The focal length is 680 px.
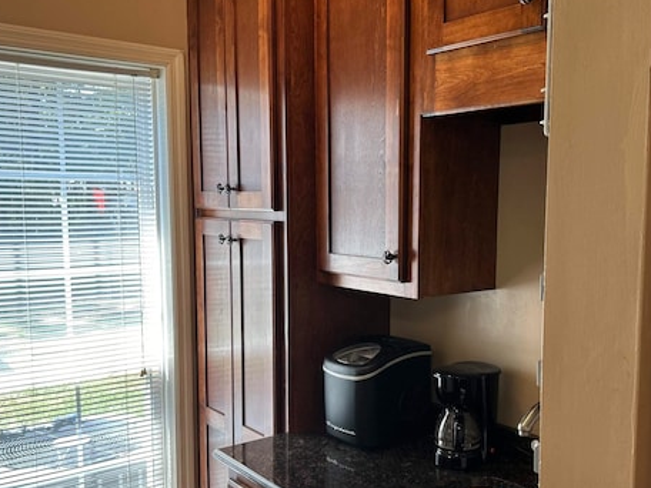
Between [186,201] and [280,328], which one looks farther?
[186,201]

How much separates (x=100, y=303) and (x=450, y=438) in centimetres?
136

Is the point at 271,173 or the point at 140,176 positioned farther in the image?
the point at 140,176

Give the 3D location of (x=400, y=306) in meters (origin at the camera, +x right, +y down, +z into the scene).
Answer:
(0.26, 0.21, 2.30)

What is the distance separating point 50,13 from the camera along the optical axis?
2.30 meters

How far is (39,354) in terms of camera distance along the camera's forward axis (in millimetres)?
2377

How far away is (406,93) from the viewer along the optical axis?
1.74 meters

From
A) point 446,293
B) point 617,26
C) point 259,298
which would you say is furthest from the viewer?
point 259,298

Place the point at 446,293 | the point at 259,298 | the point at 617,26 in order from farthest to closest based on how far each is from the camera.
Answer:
the point at 259,298 > the point at 446,293 > the point at 617,26

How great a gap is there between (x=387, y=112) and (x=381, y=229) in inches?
12.1

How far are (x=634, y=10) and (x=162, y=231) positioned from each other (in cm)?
202

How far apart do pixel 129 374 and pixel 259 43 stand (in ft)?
4.23

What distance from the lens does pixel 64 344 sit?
2425 millimetres

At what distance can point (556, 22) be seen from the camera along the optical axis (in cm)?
91

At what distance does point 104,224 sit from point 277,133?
0.80m

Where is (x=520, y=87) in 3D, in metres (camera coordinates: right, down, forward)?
(0.42, -0.33, 1.45)

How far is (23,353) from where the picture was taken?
2.35 meters

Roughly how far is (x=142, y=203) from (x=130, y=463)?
974 mm

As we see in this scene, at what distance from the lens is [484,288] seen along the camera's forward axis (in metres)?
1.94

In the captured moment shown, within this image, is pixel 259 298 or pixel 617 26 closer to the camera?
pixel 617 26

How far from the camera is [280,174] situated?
2.08m

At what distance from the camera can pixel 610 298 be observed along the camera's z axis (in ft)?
2.77

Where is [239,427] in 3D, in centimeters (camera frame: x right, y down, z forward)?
(-30, 63, 234)
